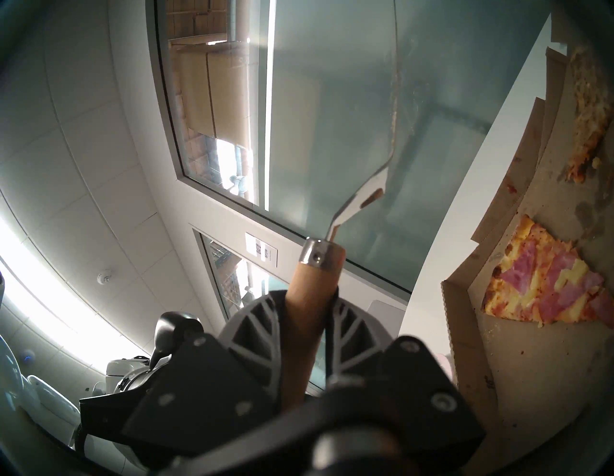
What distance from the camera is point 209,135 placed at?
4.945ft

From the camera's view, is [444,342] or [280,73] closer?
[444,342]

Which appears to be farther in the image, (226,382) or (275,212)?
(275,212)

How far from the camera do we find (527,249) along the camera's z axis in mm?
223

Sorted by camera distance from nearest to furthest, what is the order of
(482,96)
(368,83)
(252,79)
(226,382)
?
1. (226,382)
2. (482,96)
3. (368,83)
4. (252,79)

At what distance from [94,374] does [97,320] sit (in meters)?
0.910

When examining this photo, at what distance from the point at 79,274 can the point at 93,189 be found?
2.823 ft

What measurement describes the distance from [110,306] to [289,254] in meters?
2.303

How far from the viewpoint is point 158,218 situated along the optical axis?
2.480m

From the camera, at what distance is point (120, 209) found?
6.683ft

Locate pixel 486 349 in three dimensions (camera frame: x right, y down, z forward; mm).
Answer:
(211, 136, 230)

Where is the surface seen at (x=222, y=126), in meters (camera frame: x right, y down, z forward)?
(-0.501, -0.660, 1.394)

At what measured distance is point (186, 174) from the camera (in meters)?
1.858

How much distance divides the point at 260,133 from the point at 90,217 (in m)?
1.817

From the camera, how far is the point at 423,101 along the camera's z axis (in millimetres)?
749

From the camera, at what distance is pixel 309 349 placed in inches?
4.14

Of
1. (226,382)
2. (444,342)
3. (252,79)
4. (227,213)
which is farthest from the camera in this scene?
(227,213)

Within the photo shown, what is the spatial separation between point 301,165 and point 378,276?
0.791m

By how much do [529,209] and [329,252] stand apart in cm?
33.7

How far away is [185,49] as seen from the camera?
3.925 feet

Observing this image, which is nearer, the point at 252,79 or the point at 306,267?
the point at 306,267

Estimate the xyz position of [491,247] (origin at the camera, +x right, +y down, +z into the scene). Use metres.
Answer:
(0.296, 0.024, 0.333)

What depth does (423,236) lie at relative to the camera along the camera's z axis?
107.3cm
